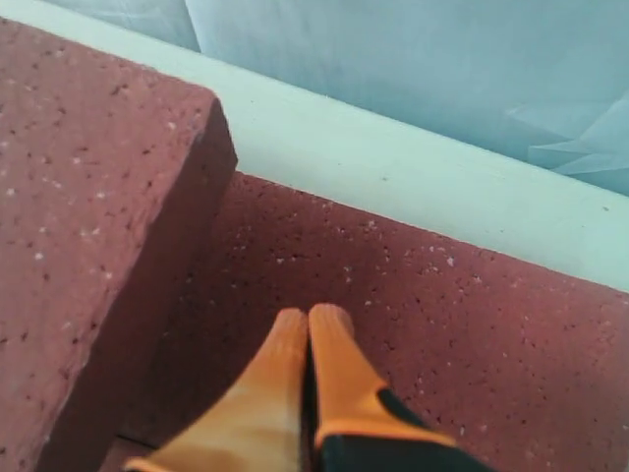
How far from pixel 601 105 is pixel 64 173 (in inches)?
9.62

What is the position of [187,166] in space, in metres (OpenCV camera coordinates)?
(-0.032, -0.012, 0.122)

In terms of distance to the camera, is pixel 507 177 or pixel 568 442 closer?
pixel 568 442

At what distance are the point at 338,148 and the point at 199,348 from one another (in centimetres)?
13.8

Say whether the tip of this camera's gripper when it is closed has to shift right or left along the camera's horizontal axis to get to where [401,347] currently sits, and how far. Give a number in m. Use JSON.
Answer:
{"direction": "right", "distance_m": 0.038}

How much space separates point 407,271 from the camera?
21.4 centimetres

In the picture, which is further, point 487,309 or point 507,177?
point 507,177

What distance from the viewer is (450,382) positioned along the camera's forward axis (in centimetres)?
20.2

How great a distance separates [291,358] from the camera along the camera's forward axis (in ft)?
0.295

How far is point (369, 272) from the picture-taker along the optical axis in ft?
0.701

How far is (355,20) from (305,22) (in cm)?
3.1

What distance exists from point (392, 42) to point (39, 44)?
0.588 feet

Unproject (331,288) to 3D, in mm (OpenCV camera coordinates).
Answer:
(8, 32, 211)

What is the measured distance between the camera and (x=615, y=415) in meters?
0.201

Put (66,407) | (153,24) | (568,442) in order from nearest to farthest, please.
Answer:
(66,407), (568,442), (153,24)

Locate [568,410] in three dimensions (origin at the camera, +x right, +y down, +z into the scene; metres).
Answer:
(0.105, 0.080, 0.201)

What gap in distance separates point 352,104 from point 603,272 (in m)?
0.173

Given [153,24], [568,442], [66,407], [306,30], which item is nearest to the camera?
[66,407]

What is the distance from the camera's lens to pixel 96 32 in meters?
0.300

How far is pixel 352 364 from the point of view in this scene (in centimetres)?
8.9

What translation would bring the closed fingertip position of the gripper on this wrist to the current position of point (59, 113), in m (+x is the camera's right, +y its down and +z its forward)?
(-0.063, -0.057, 0.002)

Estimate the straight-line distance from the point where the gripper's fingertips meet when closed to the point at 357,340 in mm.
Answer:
90

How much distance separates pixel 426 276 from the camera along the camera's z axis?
8.44 inches

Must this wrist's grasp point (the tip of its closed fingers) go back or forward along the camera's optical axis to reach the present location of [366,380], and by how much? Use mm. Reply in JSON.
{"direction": "back", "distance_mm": 37}

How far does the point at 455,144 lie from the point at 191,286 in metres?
0.174

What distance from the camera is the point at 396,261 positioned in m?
0.216

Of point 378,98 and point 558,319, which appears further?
point 378,98
